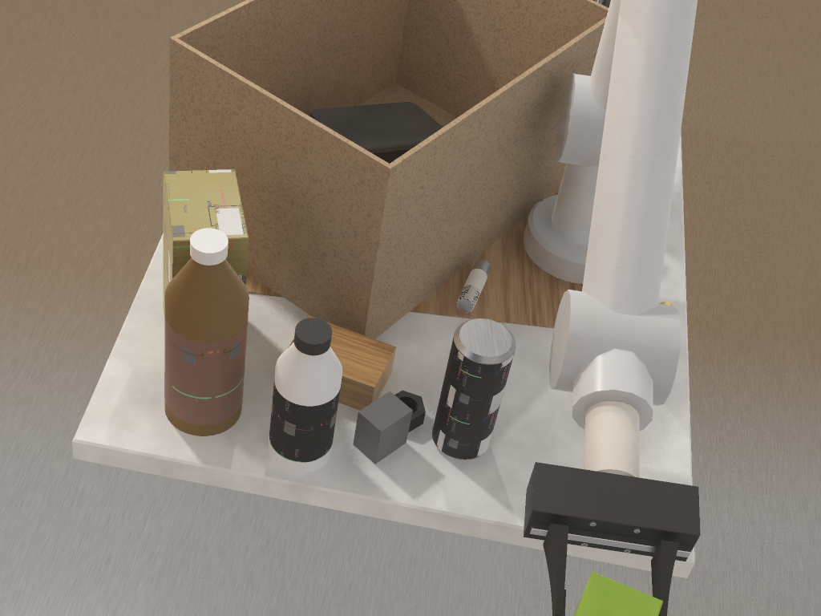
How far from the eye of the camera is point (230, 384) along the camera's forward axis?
109.6 cm

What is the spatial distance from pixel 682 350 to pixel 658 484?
0.32 m

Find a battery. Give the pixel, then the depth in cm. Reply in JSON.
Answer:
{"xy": [474, 285], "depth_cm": 128.6}

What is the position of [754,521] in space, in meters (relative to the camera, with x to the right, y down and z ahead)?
(0.631, 0.391, 2.341)

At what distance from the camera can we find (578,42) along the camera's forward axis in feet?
4.16

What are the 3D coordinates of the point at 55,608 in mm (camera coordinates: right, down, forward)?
(-561, 475, 2022)

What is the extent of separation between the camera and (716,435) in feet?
8.15

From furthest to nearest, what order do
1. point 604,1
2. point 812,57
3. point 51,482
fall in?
point 812,57
point 51,482
point 604,1

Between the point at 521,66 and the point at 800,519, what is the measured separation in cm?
129.4

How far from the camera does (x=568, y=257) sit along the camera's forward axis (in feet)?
4.31

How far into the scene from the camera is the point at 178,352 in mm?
1063

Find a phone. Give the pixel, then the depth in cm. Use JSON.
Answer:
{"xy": [380, 125], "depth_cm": 135.7}

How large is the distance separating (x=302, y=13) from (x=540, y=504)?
0.60m

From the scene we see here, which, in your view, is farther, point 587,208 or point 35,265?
point 35,265

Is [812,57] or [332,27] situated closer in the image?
[332,27]

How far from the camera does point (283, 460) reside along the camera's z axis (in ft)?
3.63

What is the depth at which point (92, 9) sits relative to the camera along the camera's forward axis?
3.25 meters

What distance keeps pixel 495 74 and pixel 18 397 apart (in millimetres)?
1260

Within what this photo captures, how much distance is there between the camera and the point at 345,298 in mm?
1202
